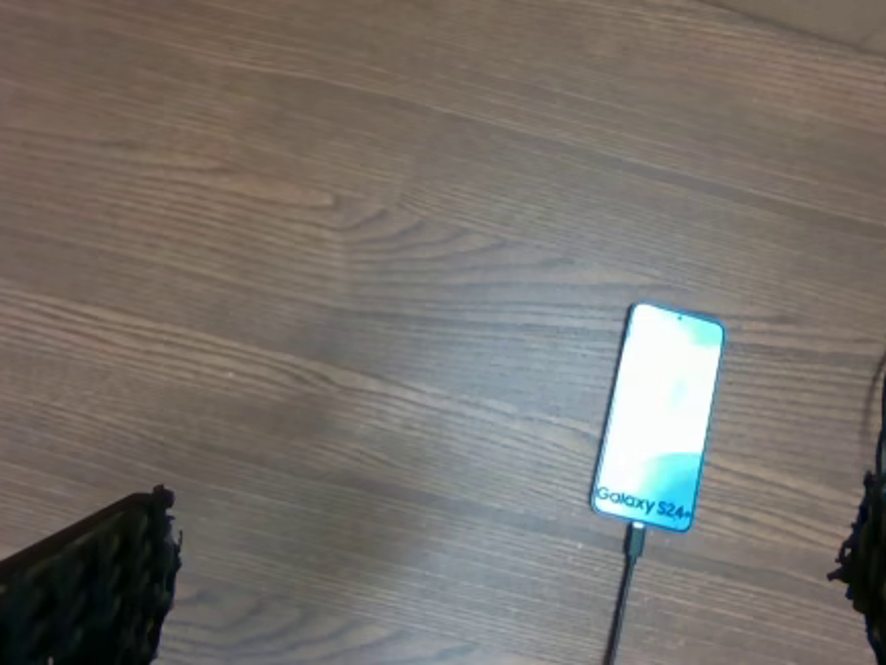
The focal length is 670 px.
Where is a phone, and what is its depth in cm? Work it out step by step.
Position in the image: (670, 359)
Edge pixels: (639, 521), (681, 312)
Size in pixels = sqrt((681 - 639)^2 + (521 - 312)^2) = 213 px
Actual size: about 15.6 cm
Distance = focal length * actual size / size in pixels = 670 * 15.6 / 213 = 49.1 cm
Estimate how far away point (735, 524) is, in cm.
48.9
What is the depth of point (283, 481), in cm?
45.4
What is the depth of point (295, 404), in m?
0.47
